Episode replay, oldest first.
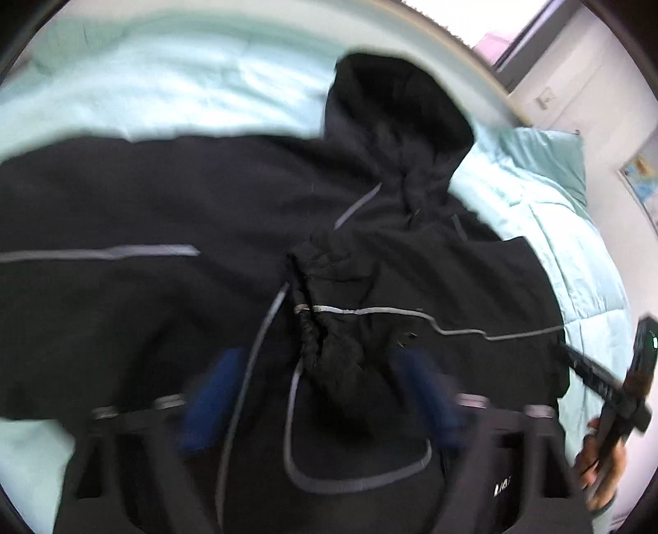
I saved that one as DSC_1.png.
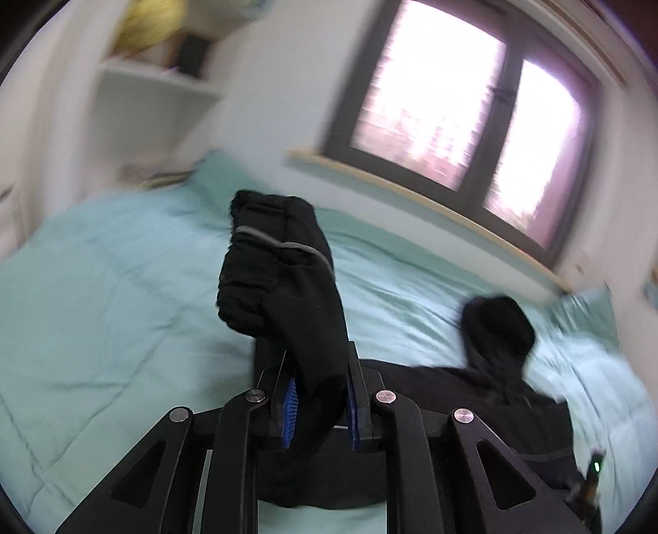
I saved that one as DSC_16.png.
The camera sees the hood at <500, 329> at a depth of fifty-three centimetres.
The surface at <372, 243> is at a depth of seventy-eight centimetres.
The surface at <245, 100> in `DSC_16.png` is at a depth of seventy-one centimetres.
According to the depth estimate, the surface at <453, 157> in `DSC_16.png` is eighty centimetres from the camera.
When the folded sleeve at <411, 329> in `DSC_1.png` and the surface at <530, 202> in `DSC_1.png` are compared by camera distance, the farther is the surface at <530, 202> in `DSC_1.png`.
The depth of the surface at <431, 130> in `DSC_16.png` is seventy-seven centimetres.
